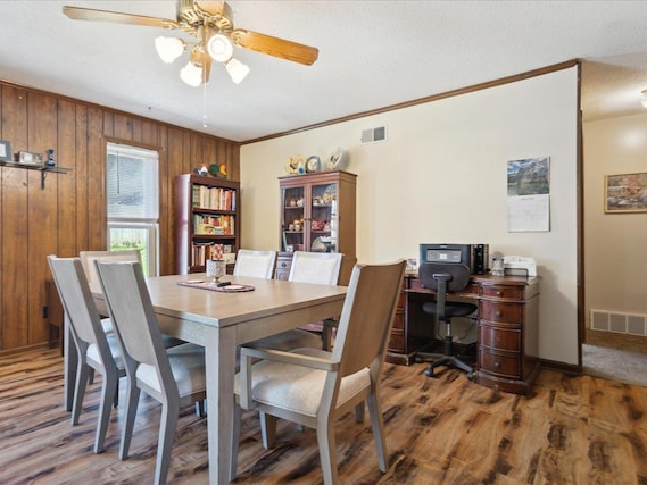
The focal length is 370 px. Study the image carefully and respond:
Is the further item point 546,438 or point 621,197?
point 621,197

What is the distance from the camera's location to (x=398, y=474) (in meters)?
1.63

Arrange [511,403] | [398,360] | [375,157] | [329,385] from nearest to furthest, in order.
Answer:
1. [329,385]
2. [511,403]
3. [398,360]
4. [375,157]

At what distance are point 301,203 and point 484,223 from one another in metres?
1.96

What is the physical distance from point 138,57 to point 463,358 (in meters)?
3.48

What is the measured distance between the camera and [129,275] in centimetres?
141

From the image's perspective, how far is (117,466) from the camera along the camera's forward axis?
65.8 inches

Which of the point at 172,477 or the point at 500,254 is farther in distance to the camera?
the point at 500,254

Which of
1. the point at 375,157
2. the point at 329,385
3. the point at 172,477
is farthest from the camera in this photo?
the point at 375,157

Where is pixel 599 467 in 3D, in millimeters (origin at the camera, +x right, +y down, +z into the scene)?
(1261, 1027, 1679)

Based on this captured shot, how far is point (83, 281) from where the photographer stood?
5.66 ft

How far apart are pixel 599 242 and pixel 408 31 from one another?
3.33 meters

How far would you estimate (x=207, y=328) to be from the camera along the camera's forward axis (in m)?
1.35

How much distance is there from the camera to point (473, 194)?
3304 mm

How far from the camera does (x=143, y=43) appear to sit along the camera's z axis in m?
2.57

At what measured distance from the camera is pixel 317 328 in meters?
3.80

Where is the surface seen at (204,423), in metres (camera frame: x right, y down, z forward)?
(-0.67, 1.02, 2.08)

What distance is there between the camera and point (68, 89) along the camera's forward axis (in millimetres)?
3356

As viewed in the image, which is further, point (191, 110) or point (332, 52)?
point (191, 110)

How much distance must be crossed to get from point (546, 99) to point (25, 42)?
152 inches

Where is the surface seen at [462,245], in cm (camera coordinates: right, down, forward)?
(111, 3, 294)

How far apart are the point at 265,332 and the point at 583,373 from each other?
2.74 meters

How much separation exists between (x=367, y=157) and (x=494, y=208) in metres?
1.42
